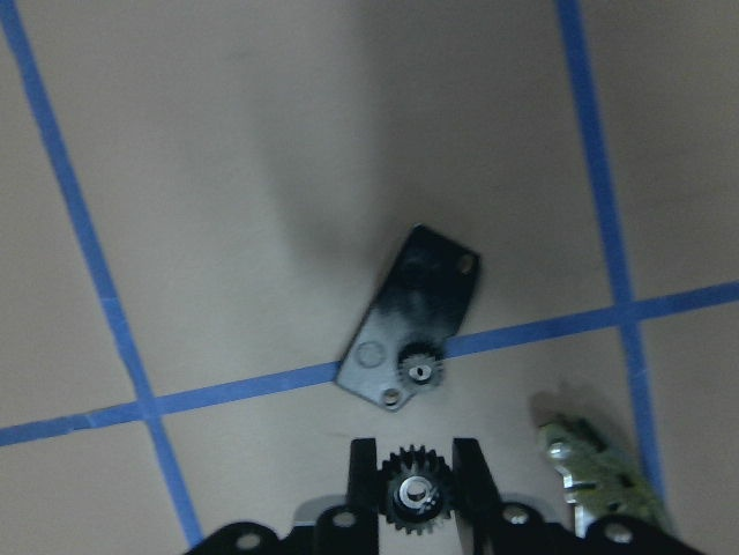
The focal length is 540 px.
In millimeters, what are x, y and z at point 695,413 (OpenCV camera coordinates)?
(151, 62, 249)

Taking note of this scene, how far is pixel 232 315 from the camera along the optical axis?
250 millimetres

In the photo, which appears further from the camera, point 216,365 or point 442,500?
point 216,365

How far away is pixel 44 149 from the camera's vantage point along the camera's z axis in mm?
238

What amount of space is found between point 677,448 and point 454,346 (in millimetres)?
117

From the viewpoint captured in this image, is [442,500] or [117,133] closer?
[442,500]

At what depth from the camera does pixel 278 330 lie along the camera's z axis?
0.251 meters

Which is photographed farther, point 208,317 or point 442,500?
point 208,317

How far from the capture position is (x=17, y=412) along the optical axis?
10.18 inches

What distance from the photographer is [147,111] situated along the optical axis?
233 mm

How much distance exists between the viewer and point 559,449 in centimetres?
25.3

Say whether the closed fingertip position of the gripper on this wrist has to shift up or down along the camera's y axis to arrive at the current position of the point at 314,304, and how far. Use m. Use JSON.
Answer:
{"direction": "up", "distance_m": 0.046}

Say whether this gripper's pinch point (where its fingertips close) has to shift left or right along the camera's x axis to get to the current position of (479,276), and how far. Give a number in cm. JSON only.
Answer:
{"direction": "right", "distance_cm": 3.6}

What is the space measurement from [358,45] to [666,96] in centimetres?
13.2

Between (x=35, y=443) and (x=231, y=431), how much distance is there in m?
0.099

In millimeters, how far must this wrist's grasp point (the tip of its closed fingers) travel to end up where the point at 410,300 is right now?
96

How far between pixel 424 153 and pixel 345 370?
0.344 feet

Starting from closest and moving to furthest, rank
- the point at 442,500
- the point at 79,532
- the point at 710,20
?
1. the point at 442,500
2. the point at 710,20
3. the point at 79,532

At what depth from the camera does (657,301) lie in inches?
9.52

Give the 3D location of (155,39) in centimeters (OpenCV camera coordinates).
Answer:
(-9.3, -10.3, 23.0)

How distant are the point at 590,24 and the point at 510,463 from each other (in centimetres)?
19.8

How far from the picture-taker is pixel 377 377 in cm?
25.0

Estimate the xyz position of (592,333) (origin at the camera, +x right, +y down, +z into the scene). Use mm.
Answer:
(101, 25, 244)

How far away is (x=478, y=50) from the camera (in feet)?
0.735

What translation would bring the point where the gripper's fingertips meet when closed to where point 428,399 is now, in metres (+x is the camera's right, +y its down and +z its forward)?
(0.014, -0.001, 0.093)

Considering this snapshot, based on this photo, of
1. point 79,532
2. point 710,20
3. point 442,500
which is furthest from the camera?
point 79,532

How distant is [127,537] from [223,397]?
9.4 cm
